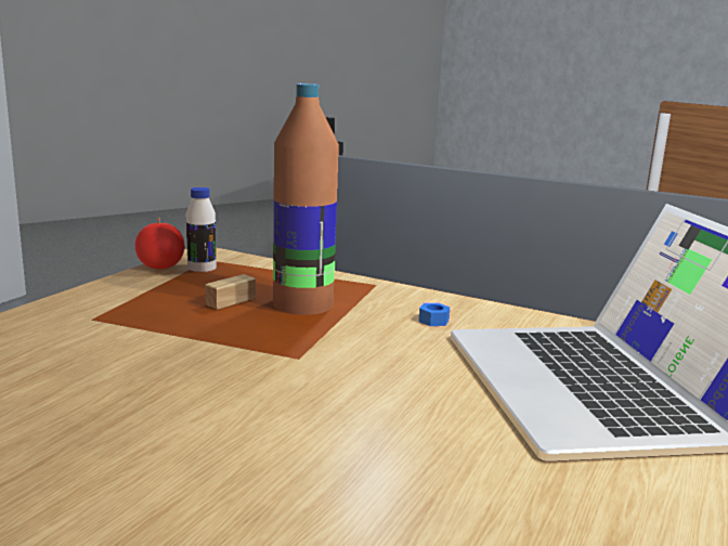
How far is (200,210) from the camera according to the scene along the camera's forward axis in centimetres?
116.8

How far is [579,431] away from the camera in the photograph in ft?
2.39

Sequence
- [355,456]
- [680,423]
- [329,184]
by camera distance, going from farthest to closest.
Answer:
1. [329,184]
2. [680,423]
3. [355,456]

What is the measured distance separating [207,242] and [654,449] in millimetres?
743

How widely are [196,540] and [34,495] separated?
153mm

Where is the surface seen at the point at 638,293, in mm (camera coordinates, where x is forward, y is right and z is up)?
(947, 347, -25)

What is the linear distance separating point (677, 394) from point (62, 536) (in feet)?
2.08

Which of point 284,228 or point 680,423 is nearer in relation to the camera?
point 680,423

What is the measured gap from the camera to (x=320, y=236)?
1.00 m

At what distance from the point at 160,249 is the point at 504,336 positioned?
55.5 cm

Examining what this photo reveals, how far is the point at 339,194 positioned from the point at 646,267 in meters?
0.76

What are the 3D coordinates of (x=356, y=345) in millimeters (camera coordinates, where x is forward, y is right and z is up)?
(936, -9, -91)

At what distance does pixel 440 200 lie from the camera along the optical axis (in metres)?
1.47

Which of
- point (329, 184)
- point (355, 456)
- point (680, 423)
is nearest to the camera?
point (355, 456)

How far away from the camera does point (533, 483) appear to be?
658 millimetres

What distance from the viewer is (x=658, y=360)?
2.847ft

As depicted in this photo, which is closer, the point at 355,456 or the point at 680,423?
the point at 355,456

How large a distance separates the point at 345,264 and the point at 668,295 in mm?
824

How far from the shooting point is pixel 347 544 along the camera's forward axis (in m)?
0.56

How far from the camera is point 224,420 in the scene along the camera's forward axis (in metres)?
0.73

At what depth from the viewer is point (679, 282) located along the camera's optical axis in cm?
88.7

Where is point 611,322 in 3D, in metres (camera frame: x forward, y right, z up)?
(0.973, 0.321, -0.064)

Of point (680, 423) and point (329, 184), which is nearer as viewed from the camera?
point (680, 423)
